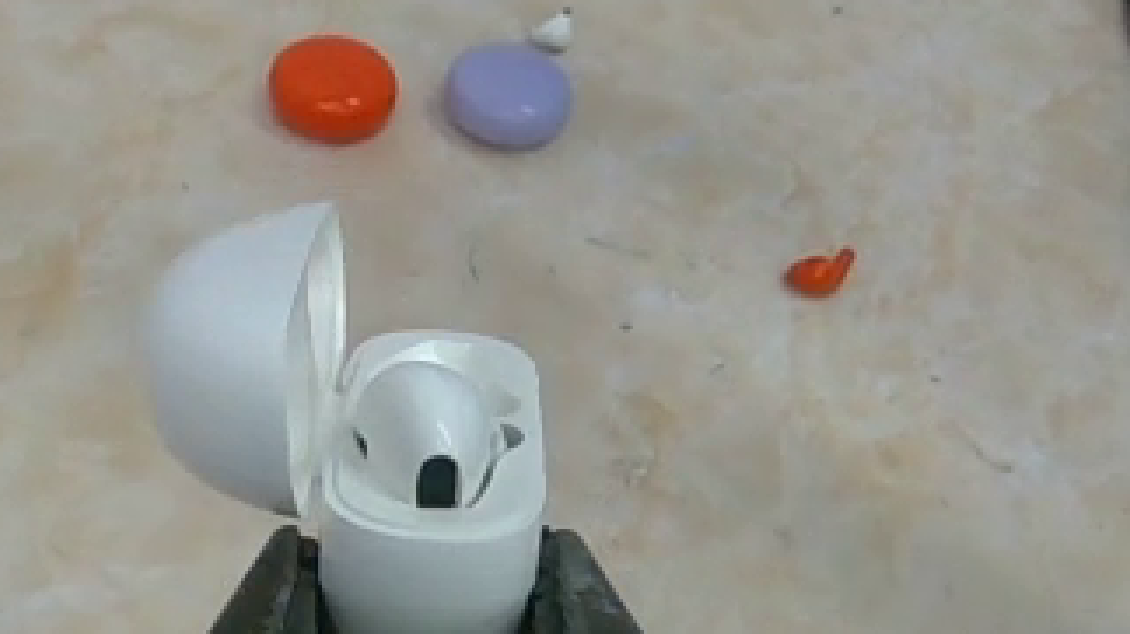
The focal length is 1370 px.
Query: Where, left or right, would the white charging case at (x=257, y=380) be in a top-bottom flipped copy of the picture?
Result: Left.
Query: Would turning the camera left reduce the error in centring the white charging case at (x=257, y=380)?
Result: Yes.
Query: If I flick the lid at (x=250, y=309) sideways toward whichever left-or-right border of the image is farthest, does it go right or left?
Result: Right.
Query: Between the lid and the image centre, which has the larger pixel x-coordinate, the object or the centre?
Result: The centre.
